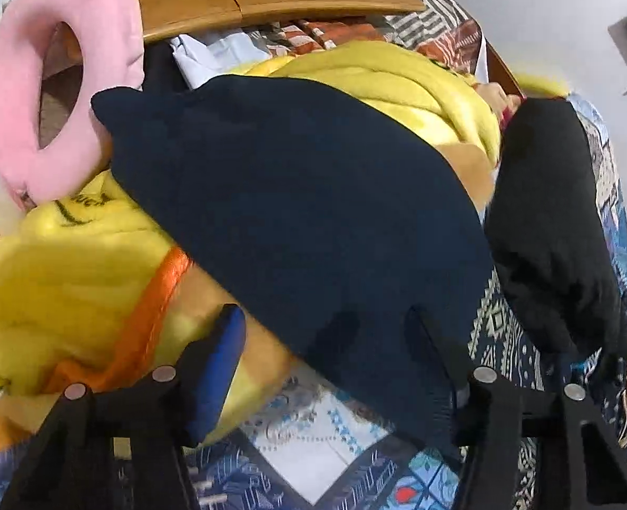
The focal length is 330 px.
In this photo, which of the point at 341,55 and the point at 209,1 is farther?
the point at 209,1

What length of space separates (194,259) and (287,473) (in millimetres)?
122

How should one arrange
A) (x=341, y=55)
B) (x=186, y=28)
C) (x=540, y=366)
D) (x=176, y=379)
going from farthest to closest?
(x=540, y=366) → (x=186, y=28) → (x=341, y=55) → (x=176, y=379)

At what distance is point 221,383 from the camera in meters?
0.085

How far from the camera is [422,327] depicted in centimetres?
10.0

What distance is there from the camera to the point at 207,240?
12.6 cm

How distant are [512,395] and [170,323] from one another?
112 mm

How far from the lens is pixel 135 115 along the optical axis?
14.2 centimetres

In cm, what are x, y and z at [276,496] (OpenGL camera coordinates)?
(-2.0, -12.8, -13.5)

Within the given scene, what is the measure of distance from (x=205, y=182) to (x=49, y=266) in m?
0.081

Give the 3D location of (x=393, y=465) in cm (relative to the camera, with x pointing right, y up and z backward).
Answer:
(5.0, -14.0, -17.6)

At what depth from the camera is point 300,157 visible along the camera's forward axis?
138 millimetres

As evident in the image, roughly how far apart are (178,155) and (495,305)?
23.4cm

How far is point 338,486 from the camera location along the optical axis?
154 millimetres

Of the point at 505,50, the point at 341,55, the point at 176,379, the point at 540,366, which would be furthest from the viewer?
the point at 505,50

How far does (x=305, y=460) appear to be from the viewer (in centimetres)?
15.3

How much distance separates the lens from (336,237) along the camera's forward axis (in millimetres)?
139

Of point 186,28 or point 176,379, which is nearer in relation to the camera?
point 176,379

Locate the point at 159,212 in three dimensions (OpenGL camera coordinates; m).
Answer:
(-0.065, 0.017, -0.125)

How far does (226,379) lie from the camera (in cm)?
8.9

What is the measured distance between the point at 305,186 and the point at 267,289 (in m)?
0.046

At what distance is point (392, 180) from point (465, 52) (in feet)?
2.361

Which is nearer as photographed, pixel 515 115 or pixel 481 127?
pixel 481 127
